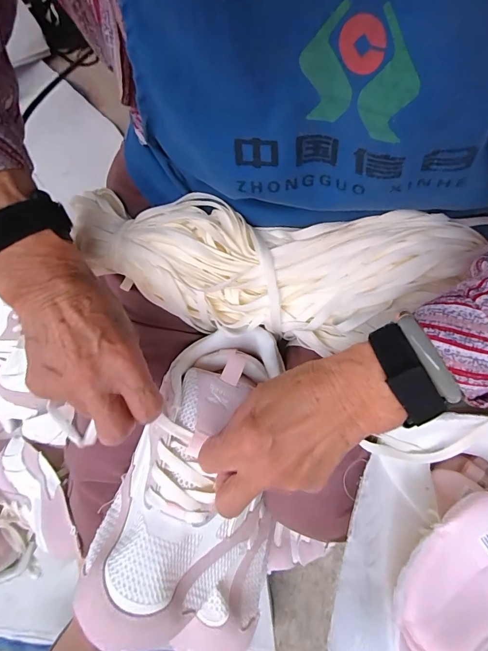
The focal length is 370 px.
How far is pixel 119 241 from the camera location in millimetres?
322

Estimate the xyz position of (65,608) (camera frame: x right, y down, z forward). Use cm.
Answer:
(-28.9, 46.0, 66.3)

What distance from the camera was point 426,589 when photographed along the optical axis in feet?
0.859

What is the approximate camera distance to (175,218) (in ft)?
1.039

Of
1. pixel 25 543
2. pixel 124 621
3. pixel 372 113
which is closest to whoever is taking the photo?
pixel 372 113

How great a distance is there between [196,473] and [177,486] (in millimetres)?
16

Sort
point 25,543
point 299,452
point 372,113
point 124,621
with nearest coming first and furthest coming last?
point 372,113 → point 299,452 → point 124,621 → point 25,543

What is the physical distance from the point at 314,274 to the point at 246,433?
0.141m

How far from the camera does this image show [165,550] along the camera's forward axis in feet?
0.927

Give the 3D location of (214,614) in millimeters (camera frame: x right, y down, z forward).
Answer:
(-22, 228, 312)

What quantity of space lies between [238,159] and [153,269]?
0.131 meters

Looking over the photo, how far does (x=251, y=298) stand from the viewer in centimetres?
33.1

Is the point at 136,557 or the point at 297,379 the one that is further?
the point at 136,557

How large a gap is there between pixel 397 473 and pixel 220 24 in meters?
0.339

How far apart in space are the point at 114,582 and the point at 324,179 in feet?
1.017

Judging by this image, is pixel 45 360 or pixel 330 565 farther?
pixel 330 565

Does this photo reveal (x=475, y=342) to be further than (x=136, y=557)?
No

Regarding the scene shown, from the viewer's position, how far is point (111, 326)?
0.815ft

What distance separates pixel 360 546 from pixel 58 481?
0.380m

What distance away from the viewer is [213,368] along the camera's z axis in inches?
14.00

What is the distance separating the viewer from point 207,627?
0.313 metres

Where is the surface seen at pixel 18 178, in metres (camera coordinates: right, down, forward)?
(-0.144, -0.095, 0.239)

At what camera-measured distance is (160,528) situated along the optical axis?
0.284 meters
